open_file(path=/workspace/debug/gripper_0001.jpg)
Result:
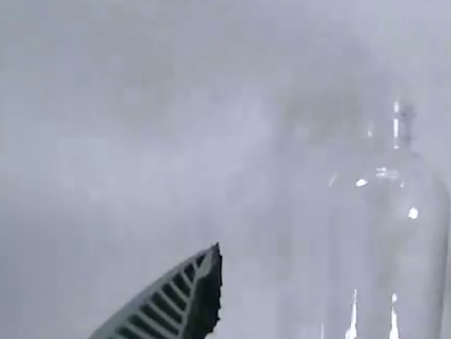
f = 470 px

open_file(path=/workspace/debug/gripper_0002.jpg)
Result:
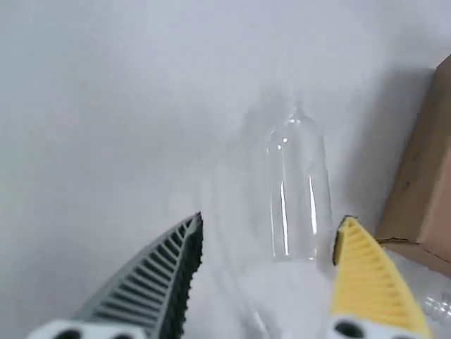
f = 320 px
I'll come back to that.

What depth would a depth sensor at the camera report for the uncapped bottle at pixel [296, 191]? 22.8 cm
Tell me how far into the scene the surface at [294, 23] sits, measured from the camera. 26.0 cm
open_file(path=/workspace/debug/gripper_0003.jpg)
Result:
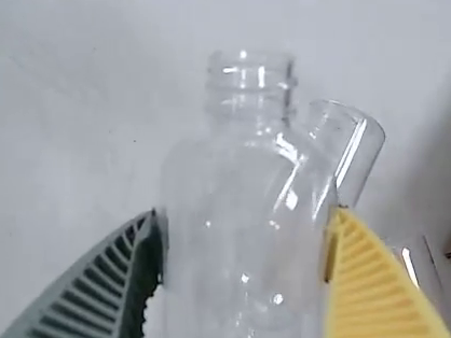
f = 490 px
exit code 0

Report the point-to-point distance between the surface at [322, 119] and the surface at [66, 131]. 12.1 cm
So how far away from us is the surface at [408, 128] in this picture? 24.6 cm
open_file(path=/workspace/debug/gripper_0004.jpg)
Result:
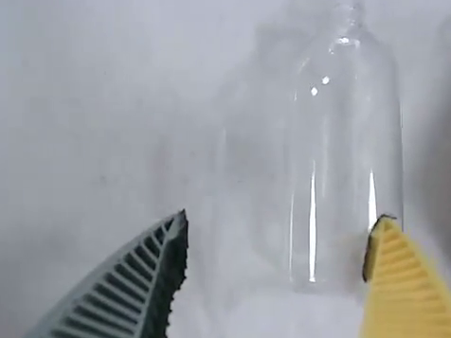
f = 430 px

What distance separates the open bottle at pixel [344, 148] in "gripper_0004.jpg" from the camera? 18.0 cm
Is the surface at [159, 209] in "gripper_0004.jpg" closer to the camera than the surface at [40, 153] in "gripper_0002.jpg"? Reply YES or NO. YES
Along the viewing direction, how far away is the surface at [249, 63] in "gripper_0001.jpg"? 15.3 cm
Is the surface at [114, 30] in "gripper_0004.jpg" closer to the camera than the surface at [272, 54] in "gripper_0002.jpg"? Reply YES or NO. YES
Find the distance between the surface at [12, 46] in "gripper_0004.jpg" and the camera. 17.6 cm
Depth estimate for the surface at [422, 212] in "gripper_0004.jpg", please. 17.8 cm
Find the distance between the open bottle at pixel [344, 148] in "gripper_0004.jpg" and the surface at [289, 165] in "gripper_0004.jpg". 2.5 cm
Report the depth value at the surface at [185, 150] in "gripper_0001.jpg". 15.9 cm
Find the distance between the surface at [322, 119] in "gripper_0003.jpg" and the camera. 23.7 cm
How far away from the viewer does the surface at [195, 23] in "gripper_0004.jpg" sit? 18.6 cm
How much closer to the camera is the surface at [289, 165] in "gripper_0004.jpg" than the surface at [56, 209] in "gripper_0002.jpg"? 4.6 cm
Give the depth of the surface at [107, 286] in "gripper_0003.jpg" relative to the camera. 10.2 cm
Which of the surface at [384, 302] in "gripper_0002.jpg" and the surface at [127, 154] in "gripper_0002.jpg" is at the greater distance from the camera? The surface at [127, 154] in "gripper_0002.jpg"
